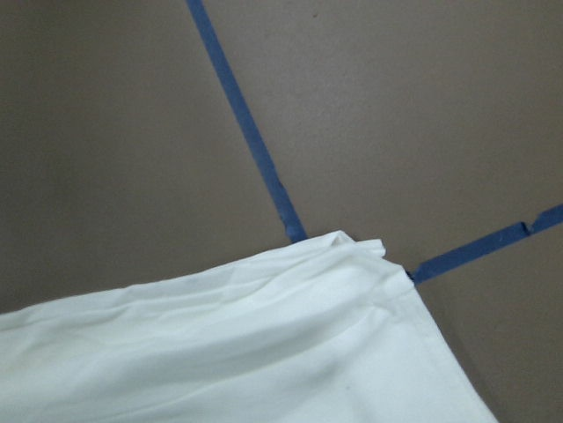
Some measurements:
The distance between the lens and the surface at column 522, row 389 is 8 in.
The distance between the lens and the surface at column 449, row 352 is 9 in.
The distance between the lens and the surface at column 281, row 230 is 9 in.
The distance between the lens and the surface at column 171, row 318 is 9 in.
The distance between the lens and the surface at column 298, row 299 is 9 in.
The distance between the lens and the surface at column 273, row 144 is 10 in.
